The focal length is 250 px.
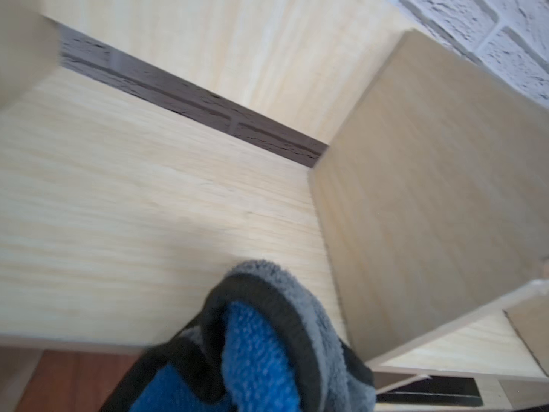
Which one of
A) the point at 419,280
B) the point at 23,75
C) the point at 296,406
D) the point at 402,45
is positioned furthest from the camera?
the point at 402,45

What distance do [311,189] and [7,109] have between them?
0.579ft

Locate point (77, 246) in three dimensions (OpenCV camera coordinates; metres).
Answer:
(-0.077, 0.015, 0.101)

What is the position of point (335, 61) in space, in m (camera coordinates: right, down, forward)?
(0.038, -0.083, 0.158)

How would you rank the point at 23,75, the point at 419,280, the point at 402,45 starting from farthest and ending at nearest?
1. the point at 402,45
2. the point at 23,75
3. the point at 419,280

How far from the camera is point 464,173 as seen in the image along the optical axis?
100 millimetres

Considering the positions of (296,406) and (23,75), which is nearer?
(296,406)

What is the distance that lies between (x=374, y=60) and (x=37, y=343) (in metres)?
0.203

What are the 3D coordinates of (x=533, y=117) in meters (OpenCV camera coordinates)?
(0.088, -0.028, 0.084)

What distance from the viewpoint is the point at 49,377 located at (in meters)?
0.245

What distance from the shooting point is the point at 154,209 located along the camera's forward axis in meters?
0.127

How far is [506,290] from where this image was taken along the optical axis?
0.075 meters

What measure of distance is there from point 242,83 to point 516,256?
0.153 meters

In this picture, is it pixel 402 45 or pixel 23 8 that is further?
pixel 402 45

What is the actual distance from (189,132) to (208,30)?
5.9 cm

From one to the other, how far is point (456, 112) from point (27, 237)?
0.179 meters

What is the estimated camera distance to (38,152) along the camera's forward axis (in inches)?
4.64

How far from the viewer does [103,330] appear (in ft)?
0.288

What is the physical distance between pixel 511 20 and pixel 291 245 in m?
0.461

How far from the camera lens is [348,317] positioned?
0.438ft

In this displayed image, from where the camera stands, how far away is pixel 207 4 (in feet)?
0.438

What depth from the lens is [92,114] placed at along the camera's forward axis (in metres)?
0.147

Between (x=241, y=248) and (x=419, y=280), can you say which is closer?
(x=419, y=280)
